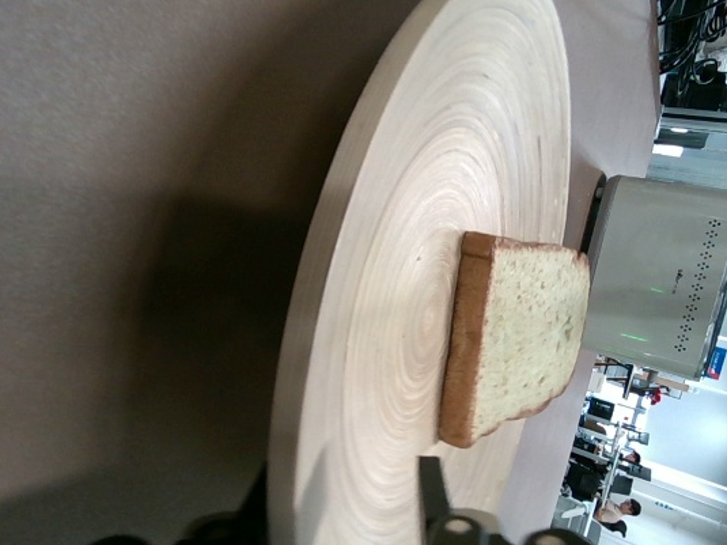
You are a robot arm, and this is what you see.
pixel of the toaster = [663, 276]
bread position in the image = [521, 329]
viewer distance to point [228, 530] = 11.7 cm
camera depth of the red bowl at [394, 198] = No red bowl in this image
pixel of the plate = [398, 227]
